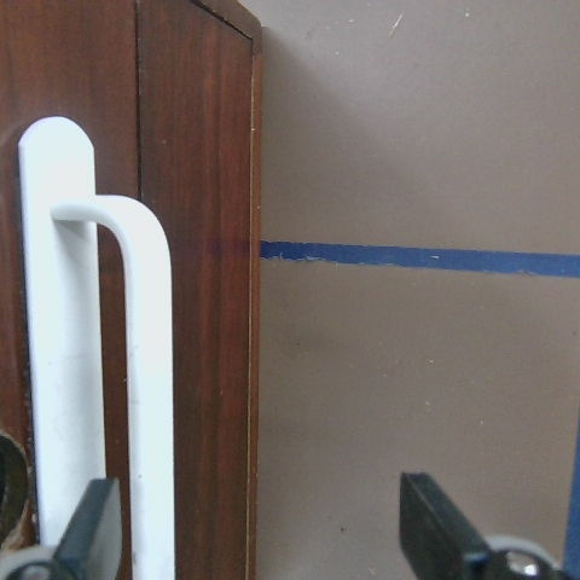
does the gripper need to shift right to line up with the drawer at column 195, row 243 No.
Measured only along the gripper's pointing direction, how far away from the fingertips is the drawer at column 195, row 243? I'd say 0.087 metres.
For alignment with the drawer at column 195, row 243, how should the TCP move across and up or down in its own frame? It's 0.021 metres left and 0.070 metres up.
